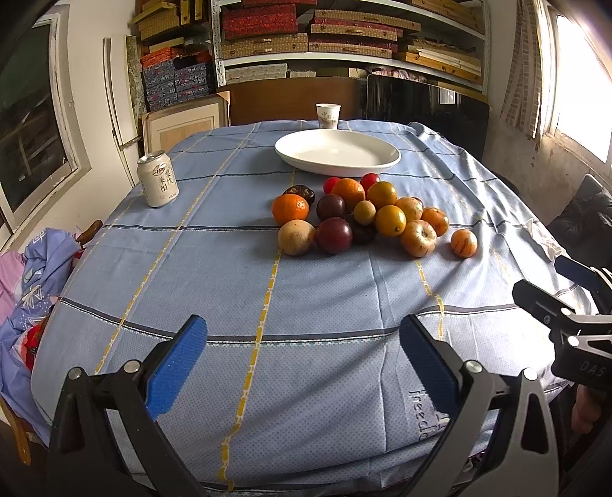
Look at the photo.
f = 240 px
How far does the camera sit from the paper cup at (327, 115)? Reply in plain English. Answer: Somewhere near 601 mm.
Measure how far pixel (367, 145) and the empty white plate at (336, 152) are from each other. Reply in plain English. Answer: Straight line: 89 mm.
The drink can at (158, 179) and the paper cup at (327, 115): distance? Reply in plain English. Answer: My estimate is 499 mm.
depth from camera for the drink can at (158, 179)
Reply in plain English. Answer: 329 mm or so.
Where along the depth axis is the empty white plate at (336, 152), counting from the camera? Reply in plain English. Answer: That's 492 mm.
